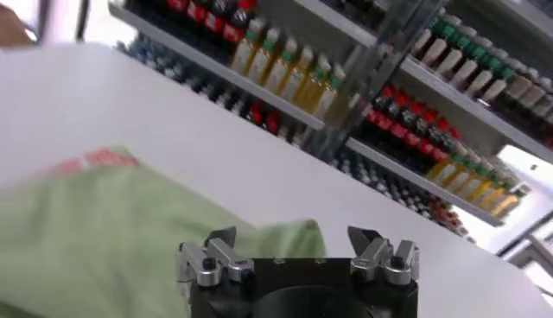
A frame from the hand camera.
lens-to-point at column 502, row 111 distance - 114 centimetres
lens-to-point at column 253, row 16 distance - 106 centimetres
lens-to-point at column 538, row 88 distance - 108 centimetres
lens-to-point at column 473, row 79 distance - 109 centimetres
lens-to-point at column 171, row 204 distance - 34 centimetres
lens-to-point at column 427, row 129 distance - 116 centimetres
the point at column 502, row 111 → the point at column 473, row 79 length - 20 centimetres
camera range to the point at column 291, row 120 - 134 centimetres
